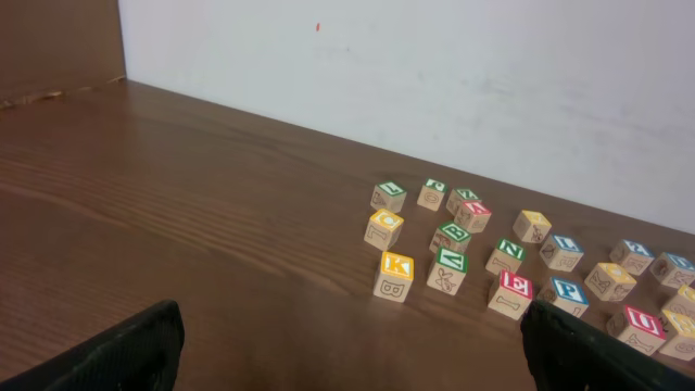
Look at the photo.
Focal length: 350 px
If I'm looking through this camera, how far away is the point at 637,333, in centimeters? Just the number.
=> 31.8
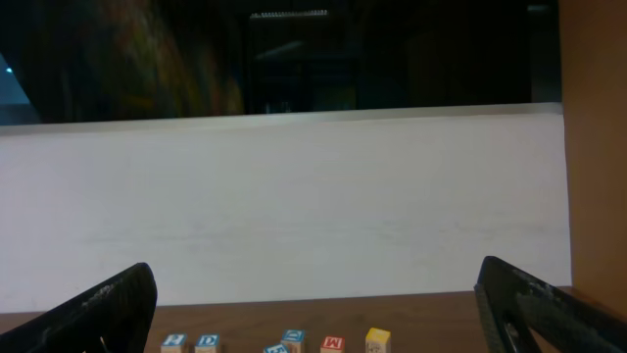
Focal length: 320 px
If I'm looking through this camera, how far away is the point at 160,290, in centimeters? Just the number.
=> 64.4
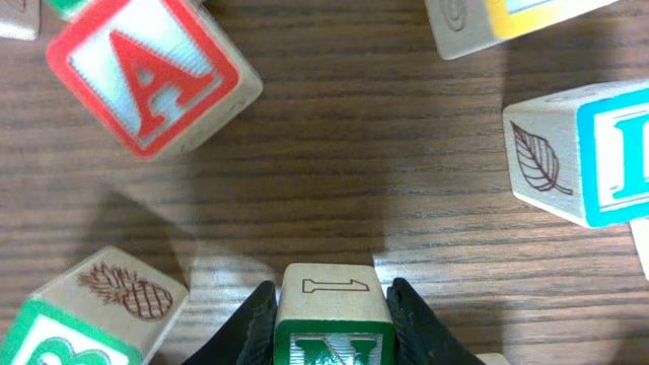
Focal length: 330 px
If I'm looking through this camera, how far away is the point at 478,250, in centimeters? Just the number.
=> 11.0
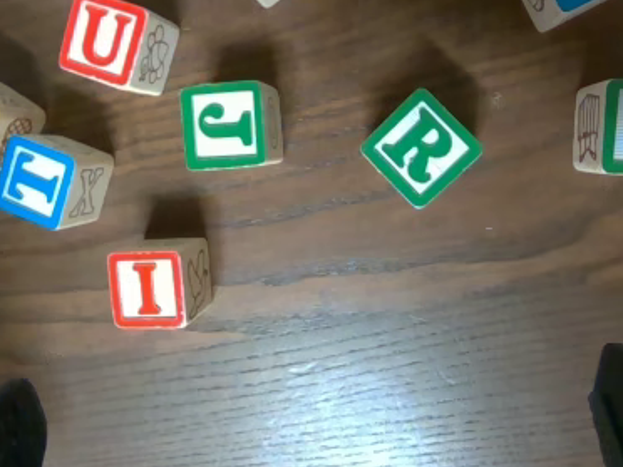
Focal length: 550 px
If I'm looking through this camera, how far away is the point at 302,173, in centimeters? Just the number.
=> 21.9
